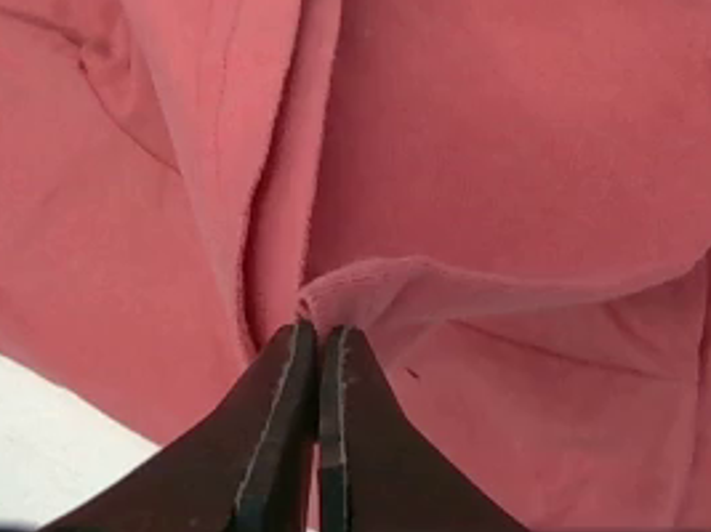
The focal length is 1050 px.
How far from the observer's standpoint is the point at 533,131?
27.5 centimetres

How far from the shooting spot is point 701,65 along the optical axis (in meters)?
0.257

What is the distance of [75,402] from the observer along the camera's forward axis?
370 millimetres

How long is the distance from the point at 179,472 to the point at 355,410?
0.072ft

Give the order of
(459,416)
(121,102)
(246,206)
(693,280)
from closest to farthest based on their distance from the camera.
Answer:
1. (246,206)
2. (693,280)
3. (459,416)
4. (121,102)

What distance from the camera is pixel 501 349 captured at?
0.289 m

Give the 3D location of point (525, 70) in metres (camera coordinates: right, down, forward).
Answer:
(0.045, -0.052, 0.275)

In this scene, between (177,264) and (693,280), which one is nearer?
(693,280)

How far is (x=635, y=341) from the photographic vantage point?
0.276m

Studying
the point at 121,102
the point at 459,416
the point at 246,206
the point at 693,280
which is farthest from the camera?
the point at 121,102

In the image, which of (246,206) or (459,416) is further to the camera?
(459,416)

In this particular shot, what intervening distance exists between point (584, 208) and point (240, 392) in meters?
0.175

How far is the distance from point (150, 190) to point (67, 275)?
4.6 cm

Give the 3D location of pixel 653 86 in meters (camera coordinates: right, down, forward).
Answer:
(0.076, -0.046, 0.263)

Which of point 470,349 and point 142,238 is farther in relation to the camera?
point 142,238

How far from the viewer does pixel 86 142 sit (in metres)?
0.348

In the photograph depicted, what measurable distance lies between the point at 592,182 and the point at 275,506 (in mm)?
203

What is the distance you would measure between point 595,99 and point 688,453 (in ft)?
0.317

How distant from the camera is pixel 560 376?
286mm

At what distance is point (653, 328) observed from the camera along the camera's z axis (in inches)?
10.81

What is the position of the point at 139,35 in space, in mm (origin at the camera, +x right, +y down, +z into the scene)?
(-54, -58, 262)

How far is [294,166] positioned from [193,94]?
0.101 feet

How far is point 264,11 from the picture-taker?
247mm
